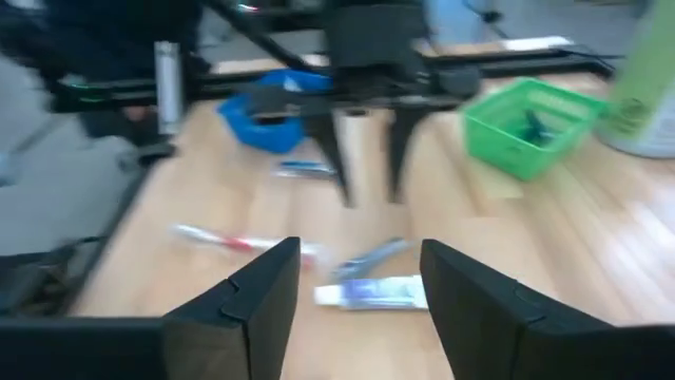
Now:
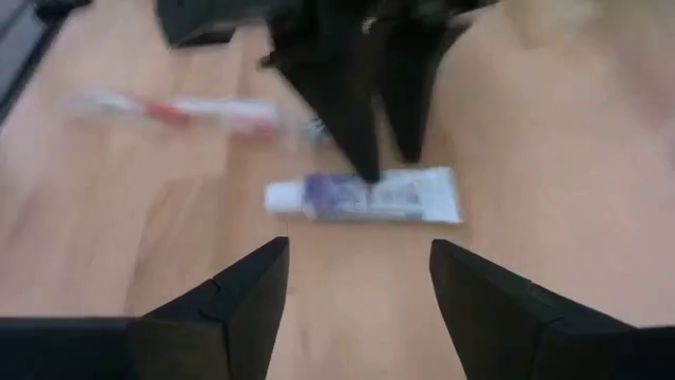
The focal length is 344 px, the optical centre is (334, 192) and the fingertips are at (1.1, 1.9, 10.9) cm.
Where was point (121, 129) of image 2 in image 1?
[202, 255]
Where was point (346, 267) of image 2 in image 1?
[367, 341]
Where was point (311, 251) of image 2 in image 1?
[343, 331]
